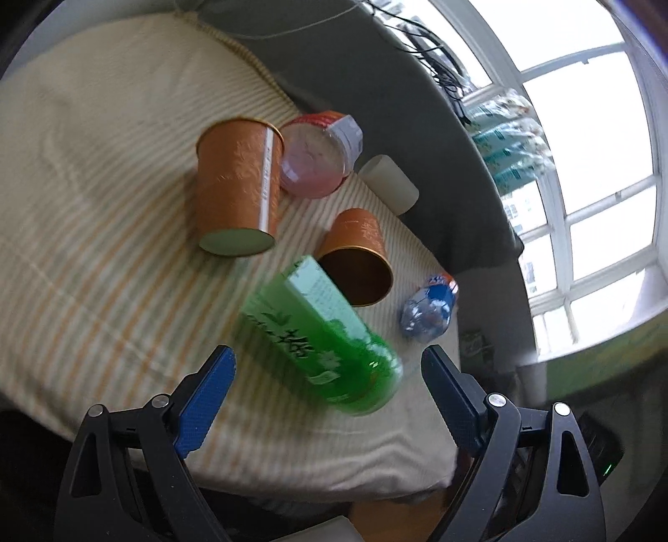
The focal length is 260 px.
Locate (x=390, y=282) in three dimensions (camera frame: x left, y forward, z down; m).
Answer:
(-0.053, 0.217, 0.004)

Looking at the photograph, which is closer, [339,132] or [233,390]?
[233,390]

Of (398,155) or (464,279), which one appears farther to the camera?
(464,279)

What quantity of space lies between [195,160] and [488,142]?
2.079 feet

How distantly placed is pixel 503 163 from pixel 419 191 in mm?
309

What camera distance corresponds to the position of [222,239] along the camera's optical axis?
0.147 m

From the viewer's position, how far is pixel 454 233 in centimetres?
50.4

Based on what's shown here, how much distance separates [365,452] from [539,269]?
6.058 ft

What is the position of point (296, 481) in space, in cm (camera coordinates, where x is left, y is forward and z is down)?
(2.5, 14.8, 15.4)

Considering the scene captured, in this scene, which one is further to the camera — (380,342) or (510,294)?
(510,294)

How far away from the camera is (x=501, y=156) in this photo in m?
0.496

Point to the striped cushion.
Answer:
[84, 250]

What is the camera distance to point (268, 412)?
159 millimetres

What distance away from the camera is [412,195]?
16.29 inches

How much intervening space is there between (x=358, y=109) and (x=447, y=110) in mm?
150

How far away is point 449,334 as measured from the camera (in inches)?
17.57

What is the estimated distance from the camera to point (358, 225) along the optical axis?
0.233 m

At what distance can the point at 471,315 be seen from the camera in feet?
2.283
